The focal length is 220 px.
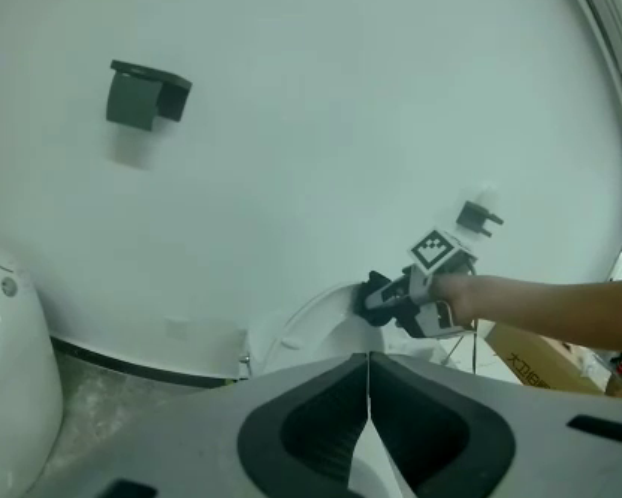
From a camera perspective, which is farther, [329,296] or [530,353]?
[530,353]

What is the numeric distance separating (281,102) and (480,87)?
690 mm

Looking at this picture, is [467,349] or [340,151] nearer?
[340,151]

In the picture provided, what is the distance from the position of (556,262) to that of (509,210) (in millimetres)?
1011

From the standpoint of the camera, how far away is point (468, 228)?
780 mm

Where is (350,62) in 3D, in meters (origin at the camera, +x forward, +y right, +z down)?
(0.498, 0.084, -0.505)

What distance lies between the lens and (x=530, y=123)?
615 mm

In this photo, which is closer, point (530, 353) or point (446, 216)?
point (446, 216)

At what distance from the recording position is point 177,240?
645mm

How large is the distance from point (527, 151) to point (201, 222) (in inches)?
51.68

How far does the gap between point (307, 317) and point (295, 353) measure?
77 millimetres

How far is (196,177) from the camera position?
0.58 meters

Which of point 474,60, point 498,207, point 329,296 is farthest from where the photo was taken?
point 498,207

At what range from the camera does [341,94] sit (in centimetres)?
53.7

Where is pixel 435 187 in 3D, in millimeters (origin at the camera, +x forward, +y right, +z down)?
(697, 432, -219)

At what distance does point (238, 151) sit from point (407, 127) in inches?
19.50

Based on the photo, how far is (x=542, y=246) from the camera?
96.3 centimetres

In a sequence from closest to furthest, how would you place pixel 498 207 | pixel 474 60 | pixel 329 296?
pixel 329 296
pixel 474 60
pixel 498 207

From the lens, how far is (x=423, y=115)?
583 millimetres

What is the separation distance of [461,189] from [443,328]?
67.5 cm

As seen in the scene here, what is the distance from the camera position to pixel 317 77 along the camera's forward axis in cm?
51.1

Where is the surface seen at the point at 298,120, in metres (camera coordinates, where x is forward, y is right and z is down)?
(0.556, -0.044, -0.338)

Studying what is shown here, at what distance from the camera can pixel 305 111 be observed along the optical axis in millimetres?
548
